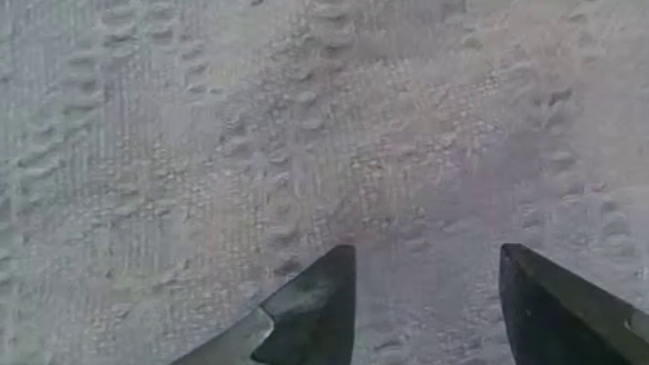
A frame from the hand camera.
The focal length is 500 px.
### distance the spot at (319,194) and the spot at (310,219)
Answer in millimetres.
7 millimetres.

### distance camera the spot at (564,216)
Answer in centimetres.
12.6 centimetres.

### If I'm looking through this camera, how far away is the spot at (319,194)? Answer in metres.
0.130 metres.

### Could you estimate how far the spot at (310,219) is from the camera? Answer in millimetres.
129 millimetres.

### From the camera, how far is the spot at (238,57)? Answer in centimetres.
13.5 centimetres.

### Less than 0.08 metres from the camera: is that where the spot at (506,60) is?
No.

